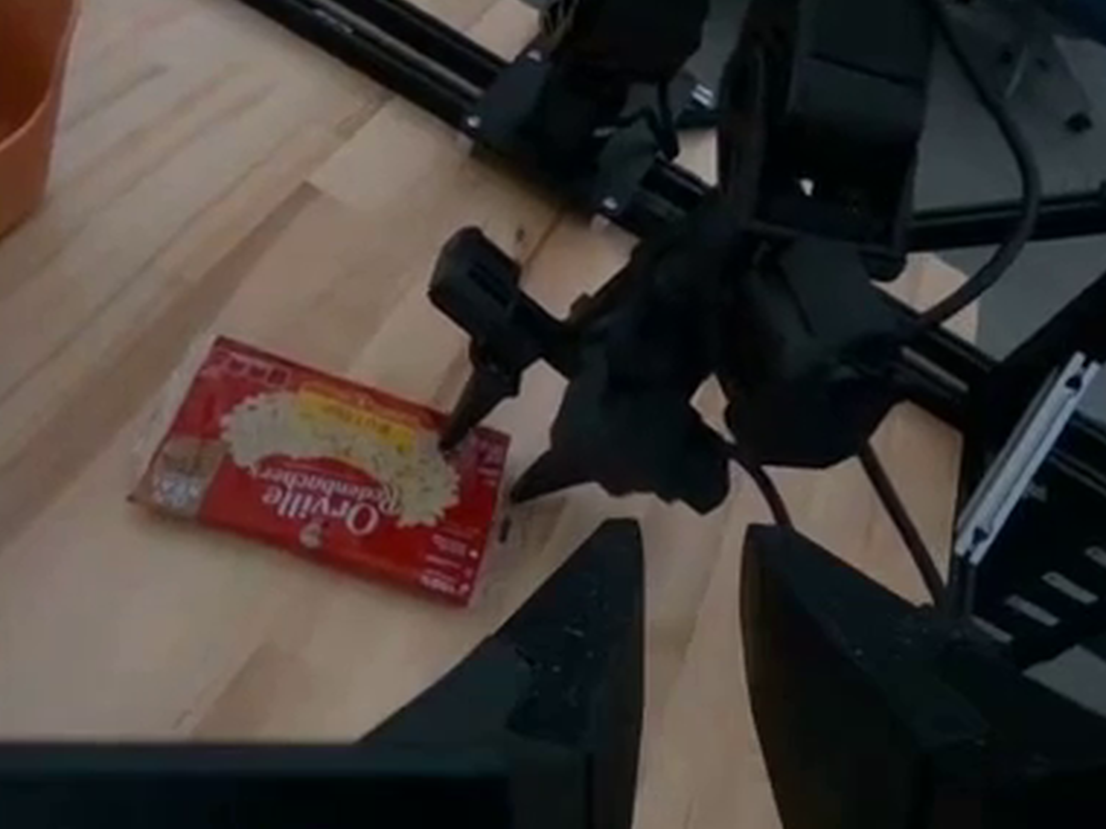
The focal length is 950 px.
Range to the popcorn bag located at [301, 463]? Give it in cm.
46.5 cm
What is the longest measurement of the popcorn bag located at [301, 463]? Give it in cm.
16.6 cm
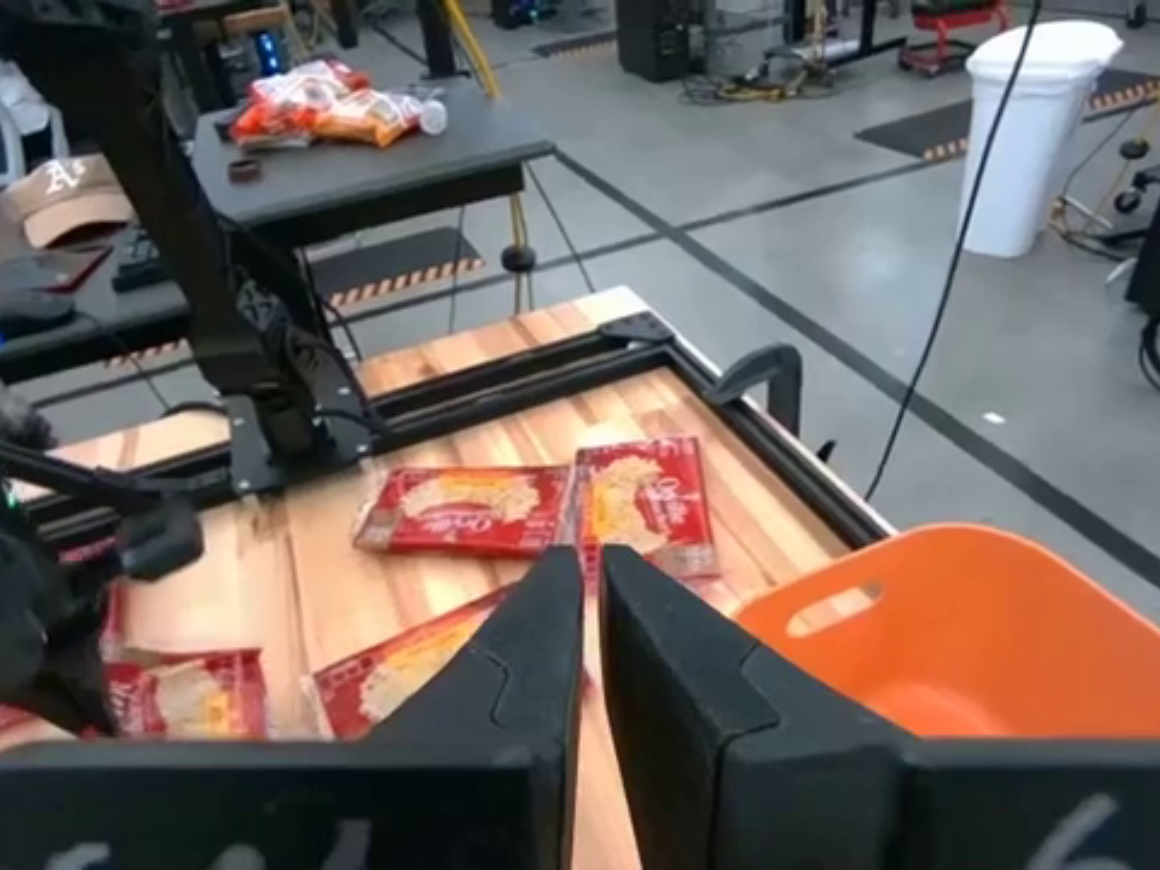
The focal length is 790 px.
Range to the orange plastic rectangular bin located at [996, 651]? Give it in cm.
41.6 cm
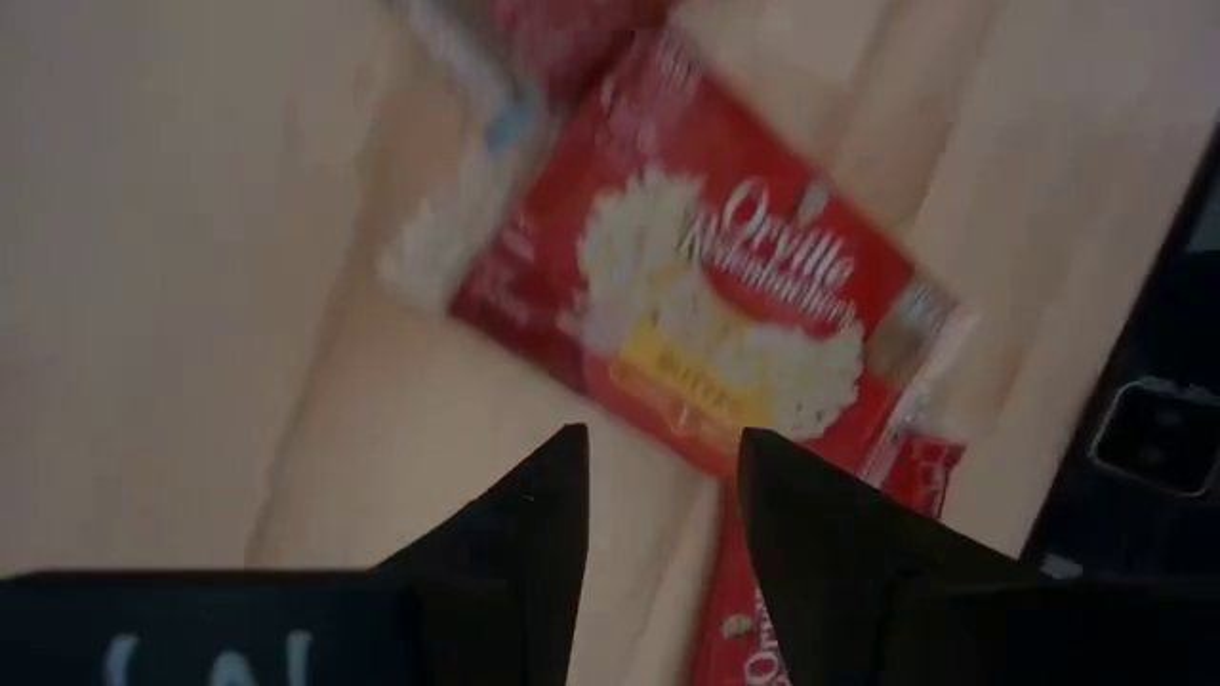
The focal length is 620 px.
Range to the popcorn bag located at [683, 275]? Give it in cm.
19.6 cm
